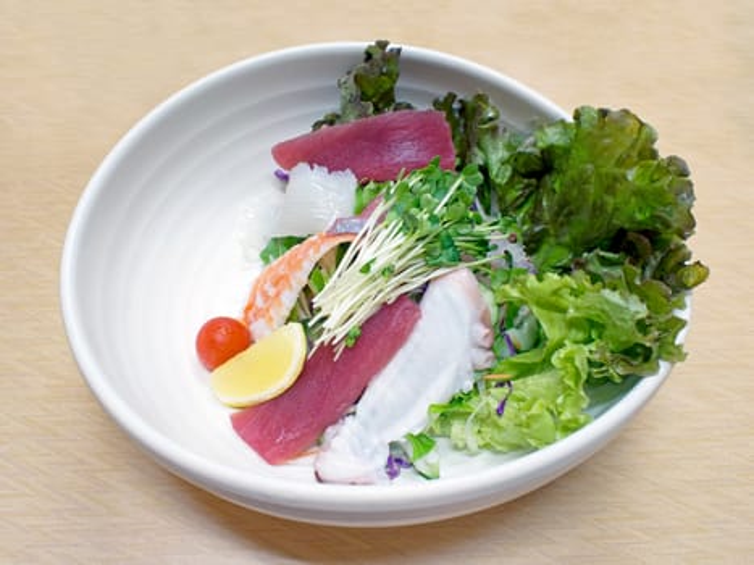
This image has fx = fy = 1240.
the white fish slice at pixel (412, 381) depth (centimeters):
42.7
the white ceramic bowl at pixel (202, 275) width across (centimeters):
19.2
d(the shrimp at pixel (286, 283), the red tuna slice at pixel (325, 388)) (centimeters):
4.4
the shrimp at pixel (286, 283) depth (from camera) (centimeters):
44.7
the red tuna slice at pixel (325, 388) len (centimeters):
7.5
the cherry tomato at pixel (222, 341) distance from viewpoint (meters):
0.444
